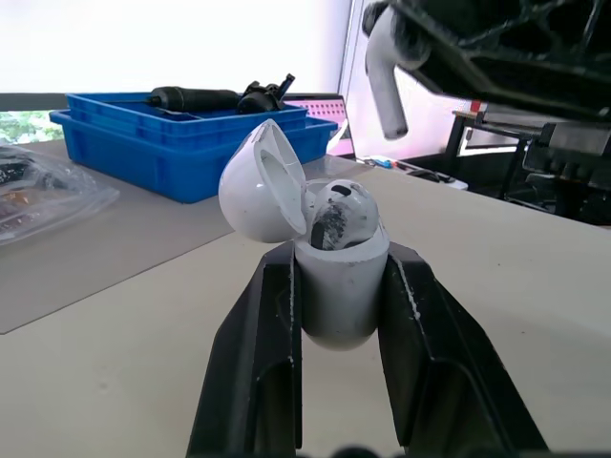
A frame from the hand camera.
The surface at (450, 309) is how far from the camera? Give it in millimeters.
67 mm
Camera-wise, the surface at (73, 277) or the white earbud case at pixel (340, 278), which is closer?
The white earbud case at pixel (340, 278)
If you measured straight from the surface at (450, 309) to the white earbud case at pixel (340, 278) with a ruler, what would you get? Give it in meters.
0.021 m
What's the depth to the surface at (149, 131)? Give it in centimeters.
38.9 cm
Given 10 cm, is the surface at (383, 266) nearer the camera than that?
Yes
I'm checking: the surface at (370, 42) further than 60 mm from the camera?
Yes
